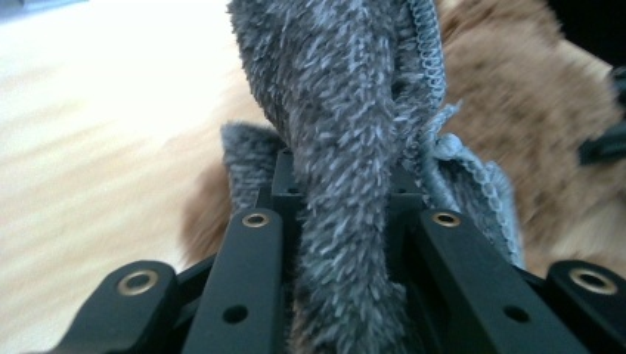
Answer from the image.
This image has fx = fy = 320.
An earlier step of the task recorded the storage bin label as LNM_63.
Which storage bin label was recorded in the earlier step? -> The recorded storage bin label was LNM_63.
How far is the cloth seen at column 347, row 148 from where the picture was taken (inches)? No need to be exact. Spell it out. -> three inches
Determine whether pixel column 138, row 244 is positioned farther from the camera than pixel column 130, row 58. (yes/no) -> no
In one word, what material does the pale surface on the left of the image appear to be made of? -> Wood
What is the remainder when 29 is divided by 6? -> The remainder is five.
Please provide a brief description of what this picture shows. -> A close view from a robotic or hand-held gripper shows its black jaws around a fuzzy grey fabric item, with a fluffy brown object behind it on a pale, wood-like surface.
Given 5 inches, is pixel column 262, row 307 nearer the camera than that? (yes/no) -> yes
Between pixel column 400, row 304 and pixel column 220, row 55, which is nearer the lens? -> pixel column 400, row 304
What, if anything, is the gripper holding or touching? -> The gripper is holding a piece of soft, fuzzy grey fabric.
